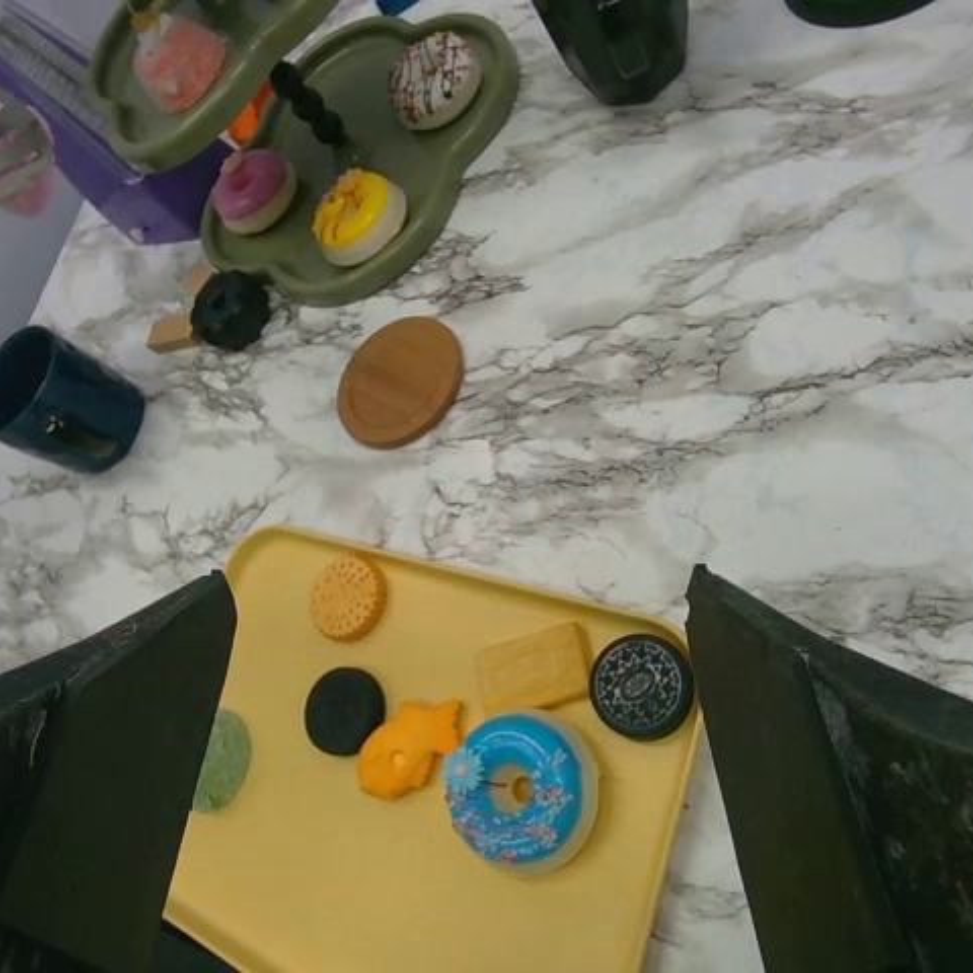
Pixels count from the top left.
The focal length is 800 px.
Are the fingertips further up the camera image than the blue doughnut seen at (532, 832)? yes
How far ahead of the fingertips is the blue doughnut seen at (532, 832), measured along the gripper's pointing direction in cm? 2.2 centimeters
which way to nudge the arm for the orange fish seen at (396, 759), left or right left
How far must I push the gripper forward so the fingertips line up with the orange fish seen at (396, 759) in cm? 6.9 centimeters
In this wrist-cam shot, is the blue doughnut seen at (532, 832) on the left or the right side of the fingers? right
